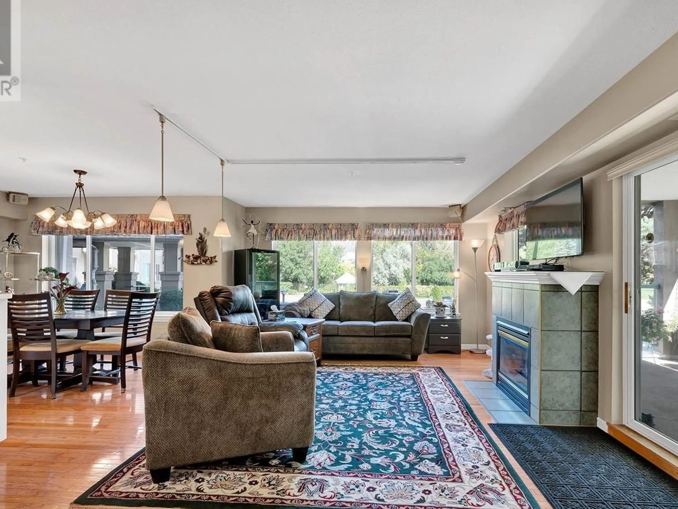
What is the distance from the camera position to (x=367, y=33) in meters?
1.95

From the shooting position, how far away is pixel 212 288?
4136 millimetres

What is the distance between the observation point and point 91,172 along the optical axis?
4.84 metres

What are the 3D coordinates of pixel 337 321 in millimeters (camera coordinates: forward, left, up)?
(6101, 12, -1072)

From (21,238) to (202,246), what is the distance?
3.00 metres

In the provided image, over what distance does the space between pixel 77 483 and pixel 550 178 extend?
4.14 meters

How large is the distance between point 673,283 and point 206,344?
3.04 metres

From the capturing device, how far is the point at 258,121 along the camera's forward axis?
3160 mm

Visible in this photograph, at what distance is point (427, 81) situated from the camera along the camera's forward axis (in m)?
2.43

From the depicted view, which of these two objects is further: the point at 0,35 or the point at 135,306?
the point at 135,306

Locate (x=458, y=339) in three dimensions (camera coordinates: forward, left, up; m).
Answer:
(5.94, -1.89, -1.34)

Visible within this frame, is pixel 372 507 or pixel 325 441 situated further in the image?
pixel 325 441

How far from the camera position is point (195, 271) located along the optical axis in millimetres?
6094

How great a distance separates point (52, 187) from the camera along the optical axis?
5.73 meters

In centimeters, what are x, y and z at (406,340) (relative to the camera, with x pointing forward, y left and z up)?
(551, -98, -125)

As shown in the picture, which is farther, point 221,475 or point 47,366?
point 47,366

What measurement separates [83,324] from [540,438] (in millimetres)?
4309

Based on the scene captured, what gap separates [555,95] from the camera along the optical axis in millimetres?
2510

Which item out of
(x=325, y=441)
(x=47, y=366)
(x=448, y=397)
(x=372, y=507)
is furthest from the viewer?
(x=47, y=366)

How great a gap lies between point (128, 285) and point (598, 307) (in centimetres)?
657

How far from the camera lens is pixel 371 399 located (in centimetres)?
362

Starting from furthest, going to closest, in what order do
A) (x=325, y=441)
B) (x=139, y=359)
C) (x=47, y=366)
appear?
(x=139, y=359) > (x=47, y=366) > (x=325, y=441)

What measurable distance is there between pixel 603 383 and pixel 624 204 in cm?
142
